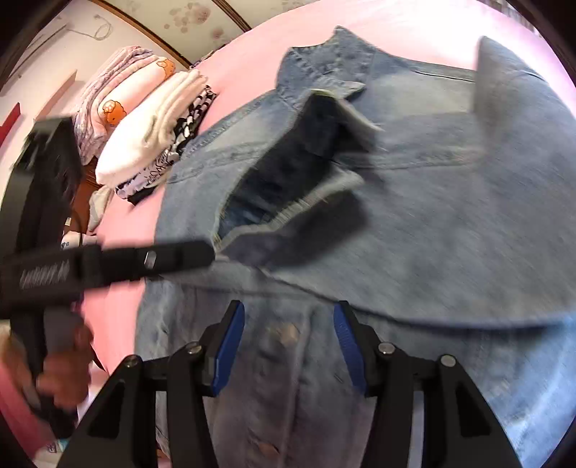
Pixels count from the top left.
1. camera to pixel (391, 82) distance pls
174 mm
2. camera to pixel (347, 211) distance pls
161 mm
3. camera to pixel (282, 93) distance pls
257 mm
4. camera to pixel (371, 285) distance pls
135 mm
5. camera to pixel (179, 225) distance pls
281 mm
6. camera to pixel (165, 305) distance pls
252 mm
